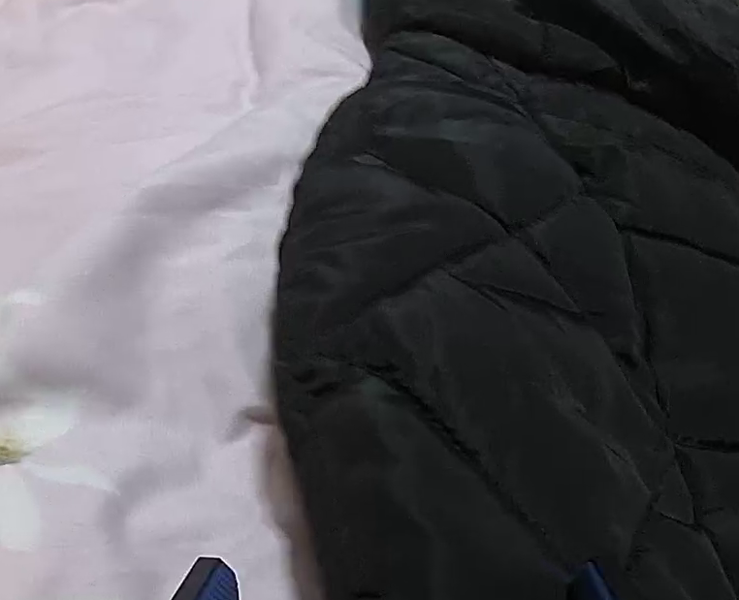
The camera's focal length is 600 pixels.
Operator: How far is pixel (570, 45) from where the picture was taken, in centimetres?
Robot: 30
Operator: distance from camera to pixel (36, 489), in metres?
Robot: 0.13
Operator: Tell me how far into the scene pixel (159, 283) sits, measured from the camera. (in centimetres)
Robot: 18
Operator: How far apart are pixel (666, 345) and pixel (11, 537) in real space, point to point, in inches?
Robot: 8
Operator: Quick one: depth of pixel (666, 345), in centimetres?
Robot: 19
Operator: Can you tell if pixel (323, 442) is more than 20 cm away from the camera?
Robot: no
